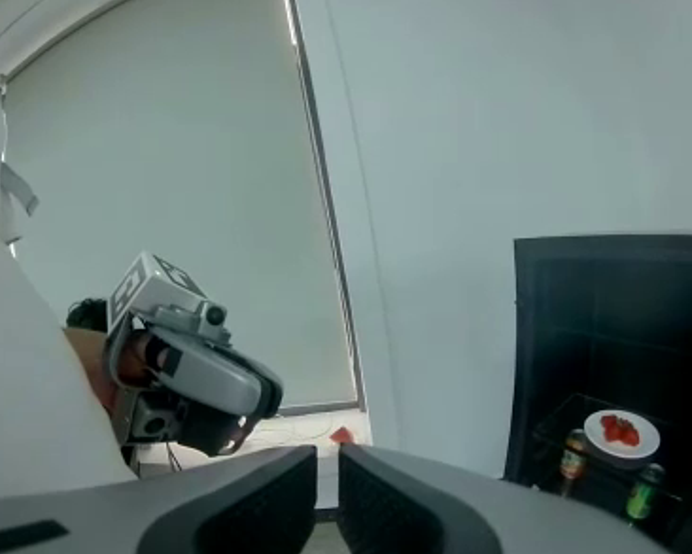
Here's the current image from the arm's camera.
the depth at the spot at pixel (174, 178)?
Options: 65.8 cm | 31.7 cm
65.8 cm
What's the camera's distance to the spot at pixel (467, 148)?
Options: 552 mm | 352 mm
552 mm
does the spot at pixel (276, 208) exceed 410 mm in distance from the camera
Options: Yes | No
Yes
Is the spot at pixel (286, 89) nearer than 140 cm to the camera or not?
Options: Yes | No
Yes
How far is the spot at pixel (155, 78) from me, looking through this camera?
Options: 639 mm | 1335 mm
639 mm
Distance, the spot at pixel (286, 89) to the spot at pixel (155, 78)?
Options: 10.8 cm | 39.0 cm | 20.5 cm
39.0 cm
